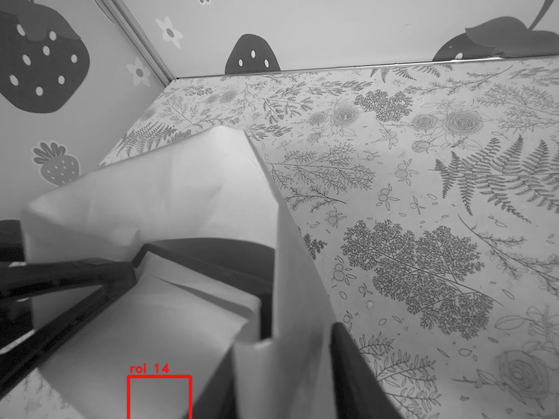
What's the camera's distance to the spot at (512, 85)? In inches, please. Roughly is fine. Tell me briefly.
11 inches from the camera.
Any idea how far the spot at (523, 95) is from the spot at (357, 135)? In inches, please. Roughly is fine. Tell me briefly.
Approximately 8 inches.
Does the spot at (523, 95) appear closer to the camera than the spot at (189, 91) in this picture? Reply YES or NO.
YES
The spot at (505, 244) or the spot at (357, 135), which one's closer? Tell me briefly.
Going with the spot at (505, 244).
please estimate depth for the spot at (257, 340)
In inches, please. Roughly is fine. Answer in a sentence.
I'd say 4 inches.
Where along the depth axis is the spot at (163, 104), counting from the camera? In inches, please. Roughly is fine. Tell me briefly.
Approximately 23 inches.
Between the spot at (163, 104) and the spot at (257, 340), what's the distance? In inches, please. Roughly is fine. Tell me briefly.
approx 24 inches
